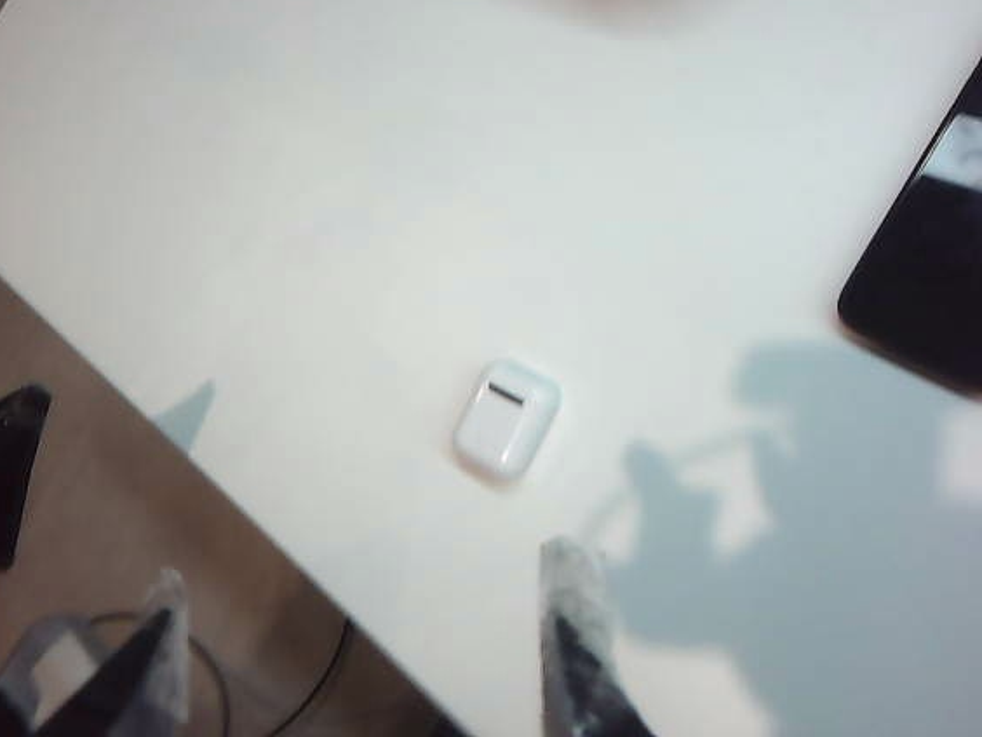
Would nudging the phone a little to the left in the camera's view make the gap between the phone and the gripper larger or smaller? smaller
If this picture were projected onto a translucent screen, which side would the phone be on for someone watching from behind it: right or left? left
